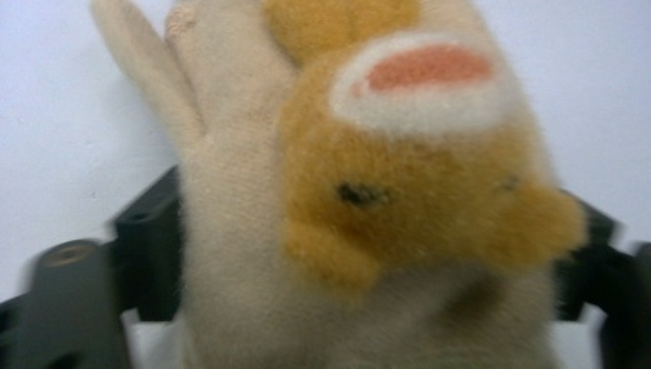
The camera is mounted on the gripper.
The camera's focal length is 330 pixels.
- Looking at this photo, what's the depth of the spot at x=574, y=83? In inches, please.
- about 4.7 inches
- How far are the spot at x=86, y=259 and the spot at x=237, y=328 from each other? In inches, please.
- about 1.3 inches
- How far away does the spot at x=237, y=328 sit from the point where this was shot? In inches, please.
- about 2.8 inches
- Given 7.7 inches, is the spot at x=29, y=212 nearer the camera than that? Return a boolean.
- true
